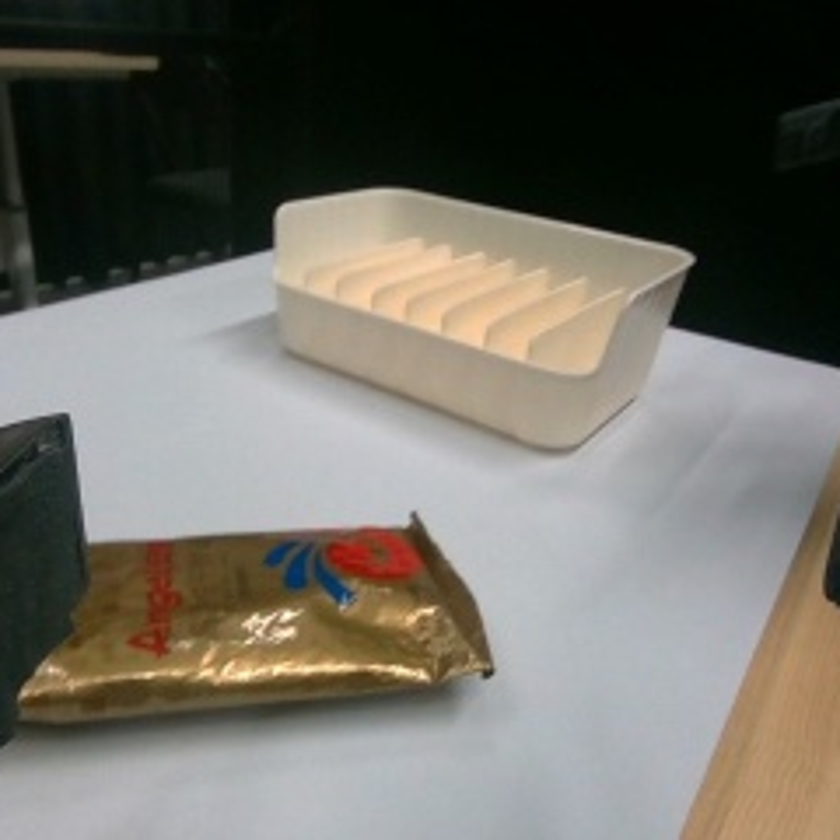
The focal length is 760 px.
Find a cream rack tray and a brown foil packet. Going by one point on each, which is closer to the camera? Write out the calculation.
Cream rack tray: at (495, 309), depth ≈ 44.7 cm
Brown foil packet: at (239, 621), depth ≈ 23.9 cm
Compare the depths: 23.9 < 44.7
Closer to the camera: brown foil packet
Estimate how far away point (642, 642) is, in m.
0.285
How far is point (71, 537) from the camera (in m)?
0.083
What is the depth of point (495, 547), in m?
0.331
